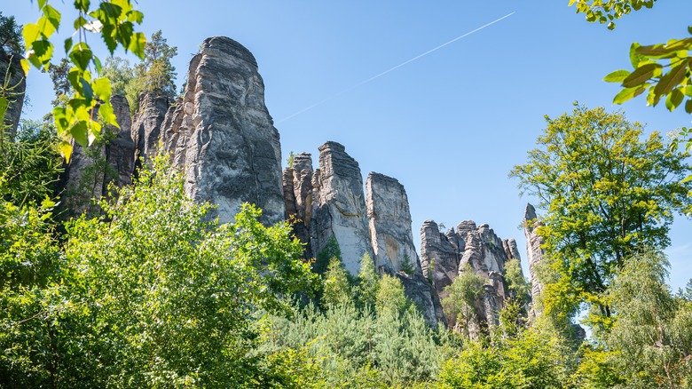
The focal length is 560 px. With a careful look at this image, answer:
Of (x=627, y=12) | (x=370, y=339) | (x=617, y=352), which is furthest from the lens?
(x=370, y=339)

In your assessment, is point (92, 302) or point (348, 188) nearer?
point (92, 302)

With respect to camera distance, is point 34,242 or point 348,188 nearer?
point 34,242

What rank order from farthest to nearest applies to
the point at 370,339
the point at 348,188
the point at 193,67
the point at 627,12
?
the point at 348,188, the point at 193,67, the point at 370,339, the point at 627,12

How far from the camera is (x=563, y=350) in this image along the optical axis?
2662cm

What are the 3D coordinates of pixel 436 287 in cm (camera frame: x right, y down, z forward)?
(937, 955, 5800)

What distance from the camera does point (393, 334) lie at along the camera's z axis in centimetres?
2802

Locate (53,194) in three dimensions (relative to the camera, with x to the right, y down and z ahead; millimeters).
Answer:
(-17837, 27, 34344)

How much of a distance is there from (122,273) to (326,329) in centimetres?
1676

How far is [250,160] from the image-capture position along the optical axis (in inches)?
1396

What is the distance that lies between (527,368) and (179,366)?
10.7 metres

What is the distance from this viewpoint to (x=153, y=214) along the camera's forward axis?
11.3 m

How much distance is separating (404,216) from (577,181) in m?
32.3

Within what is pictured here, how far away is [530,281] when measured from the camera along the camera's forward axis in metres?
57.7

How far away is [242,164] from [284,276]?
23.4 metres

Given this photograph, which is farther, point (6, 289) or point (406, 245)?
point (406, 245)

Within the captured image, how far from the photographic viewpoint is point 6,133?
1149 centimetres

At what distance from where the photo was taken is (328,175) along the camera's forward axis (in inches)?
1815

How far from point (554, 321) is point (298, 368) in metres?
21.6

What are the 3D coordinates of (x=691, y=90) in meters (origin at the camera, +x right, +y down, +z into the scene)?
(1.33, -0.40, 2.16)

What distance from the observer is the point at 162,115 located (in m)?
41.2

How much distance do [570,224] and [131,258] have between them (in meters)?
14.0

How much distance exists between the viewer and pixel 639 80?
187 centimetres
